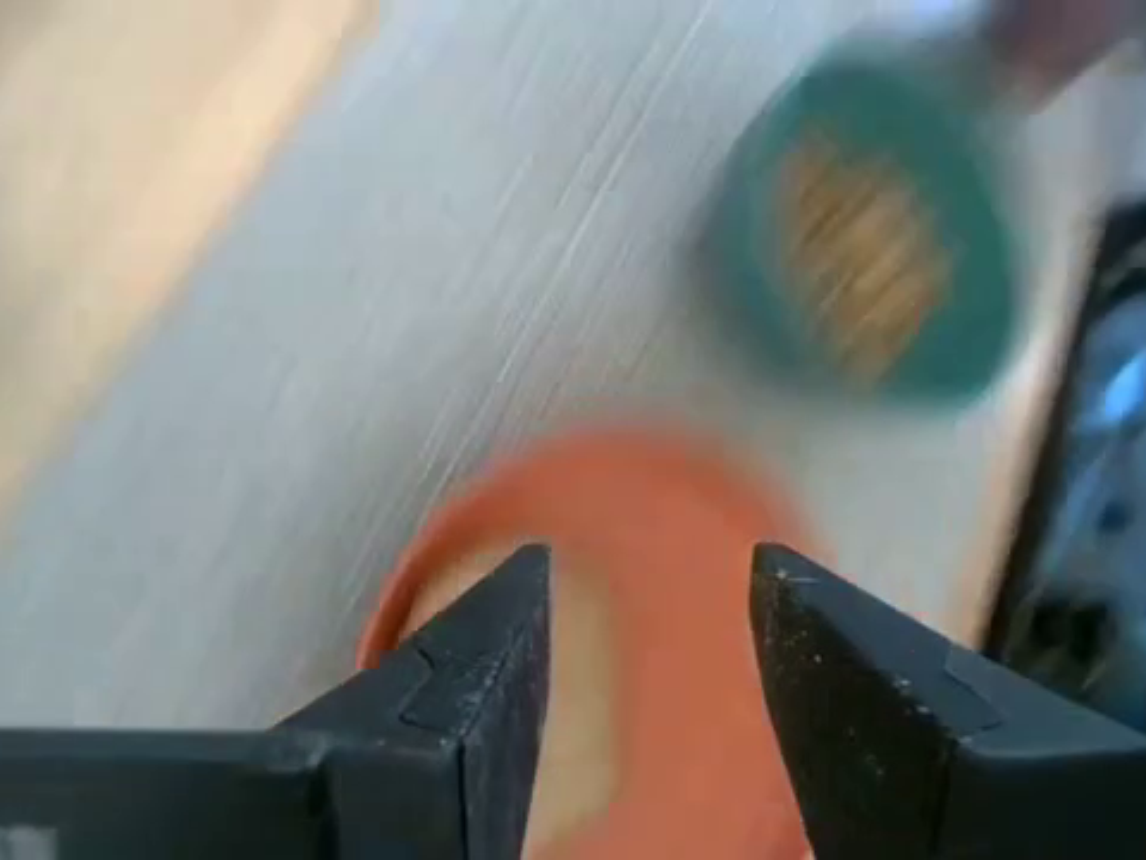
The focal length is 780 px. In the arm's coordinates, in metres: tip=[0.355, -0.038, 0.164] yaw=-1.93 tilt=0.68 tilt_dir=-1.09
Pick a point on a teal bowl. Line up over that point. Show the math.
Teal bowl: pixel (896, 108)
Going straight down, the gripper lands at: (366, 558)
Offset right in the image ≈ 0.209 m
Offset up in the image ≈ 0.193 m
Image right, in the arm's axes = (cos(yaw), sin(yaw)) = (cos(-1.93), sin(-1.93)) = (-0.352, -0.936)
Image up, in the arm's axes = (-sin(yaw), cos(yaw)) = (0.936, -0.352)
Move = offset right · image right + offset up · image up = 0.209 · (-0.352, -0.936) + 0.193 · (0.936, -0.352) = (0.107, -0.264) m
Target = tip + move = (0.355, -0.038) + (0.107, -0.264) = (0.462, -0.302) m
Length of the move = √(0.107² + (-0.264)²) = 0.285 m
Lined up already (within 0.02 m)? 0.285 ≥ 0.02, so no
